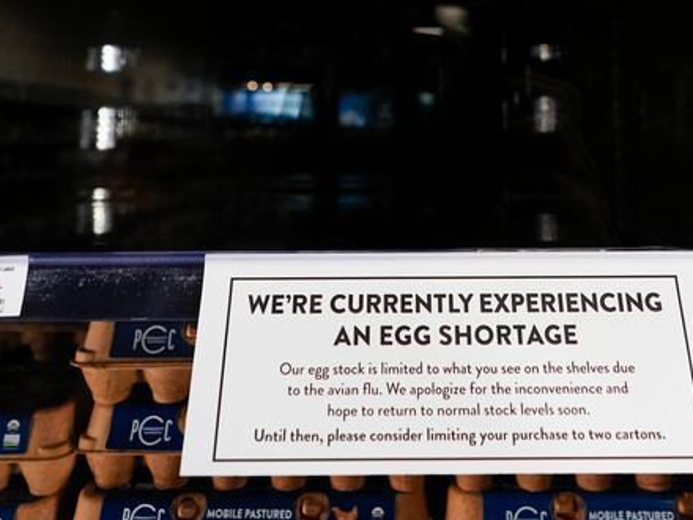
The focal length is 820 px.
Query: Along the viewing direction, how far away is the white paper sign at column 455, row 366?
Result: 0.520 meters
